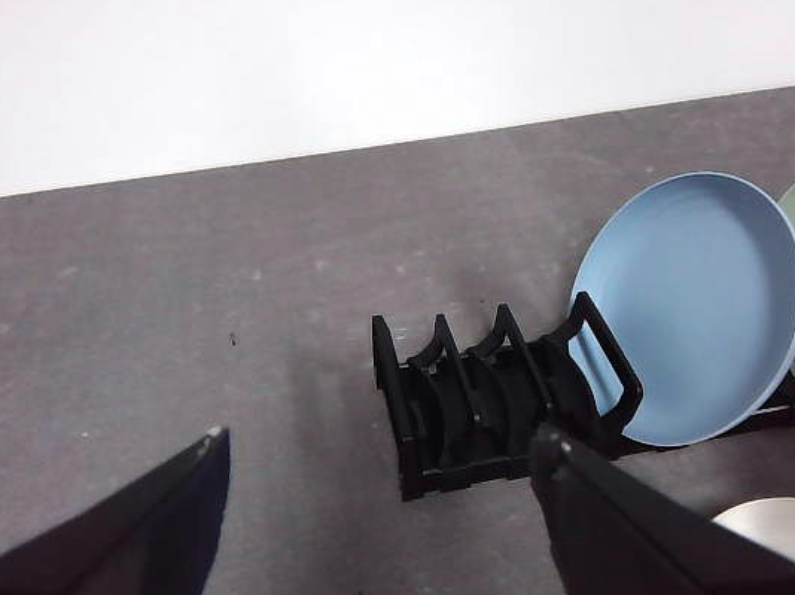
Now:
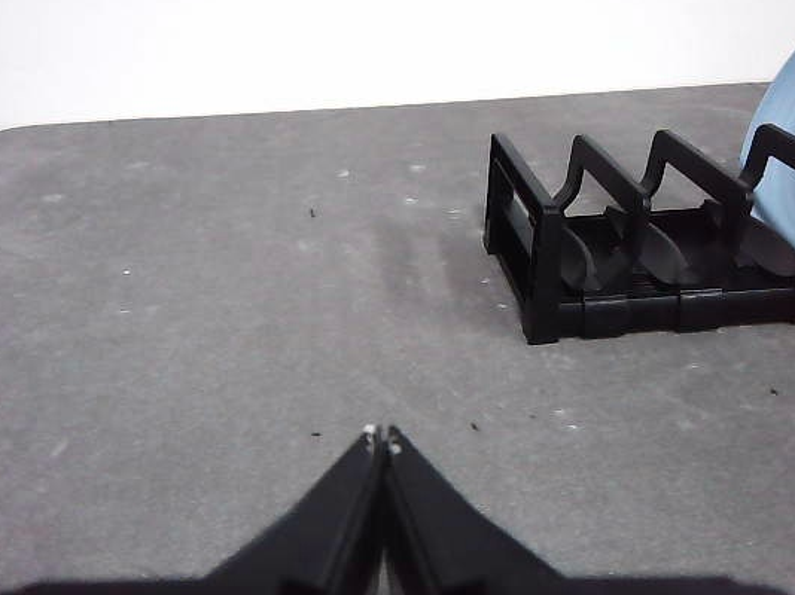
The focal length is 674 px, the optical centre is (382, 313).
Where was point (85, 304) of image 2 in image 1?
[58, 478]
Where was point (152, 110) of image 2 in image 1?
[69, 180]
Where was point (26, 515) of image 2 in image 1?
out of view
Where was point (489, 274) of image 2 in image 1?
[377, 416]
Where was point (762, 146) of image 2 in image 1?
[581, 308]
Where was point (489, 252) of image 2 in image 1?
[378, 386]
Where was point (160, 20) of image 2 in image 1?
[64, 104]
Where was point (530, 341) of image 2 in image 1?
[404, 497]
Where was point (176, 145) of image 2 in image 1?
[100, 235]
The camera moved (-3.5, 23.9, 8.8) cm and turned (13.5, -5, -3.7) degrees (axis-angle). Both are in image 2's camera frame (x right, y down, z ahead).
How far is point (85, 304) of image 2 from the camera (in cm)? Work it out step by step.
In image 1: (58, 478)
Lens distortion: small
Corrected for the turn = (58, 478) rotated by (-13.5, 5, 3.7) degrees = (88, 628)
Shift in y = 628 - 304 = 324 px
Pixels from centre = 628 - 313 = 315 px
Depth = (focal length × move down - pixels from centre × move ahead) / shift = (674 × 23.9 - 315 × 8.8) / 324 = (16108.6 - 2772) / 324 = 13336.6 / 324 = 41.2 cm
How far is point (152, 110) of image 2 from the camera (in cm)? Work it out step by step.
In image 1: (69, 180)
Lens distortion: small
Corrected for the turn = (69, 180) rotated by (-13.5, 5, 3.7) degrees = (147, 325)
Shift in y = 325 - 110 = 215 px
Pixels from centre = 325 - 313 = 12 px
Depth = (focal length × move down - pixels from centre × move ahead) / shift = (674 × 23.9 - 12 × 8.8) / 215 = (16108.6 - 105.6) / 215 = 16003 / 215 = 74.4 cm
